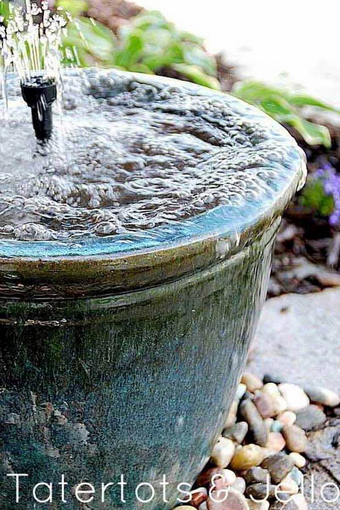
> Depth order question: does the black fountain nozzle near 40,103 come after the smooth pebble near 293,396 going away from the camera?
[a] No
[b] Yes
a
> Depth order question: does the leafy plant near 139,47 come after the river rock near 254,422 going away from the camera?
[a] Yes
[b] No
a
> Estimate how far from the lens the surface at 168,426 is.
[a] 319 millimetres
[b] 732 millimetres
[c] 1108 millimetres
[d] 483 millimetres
c
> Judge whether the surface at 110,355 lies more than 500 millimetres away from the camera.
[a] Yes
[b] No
a
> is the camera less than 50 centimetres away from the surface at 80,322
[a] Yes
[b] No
b
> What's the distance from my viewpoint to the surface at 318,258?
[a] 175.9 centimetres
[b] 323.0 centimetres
a
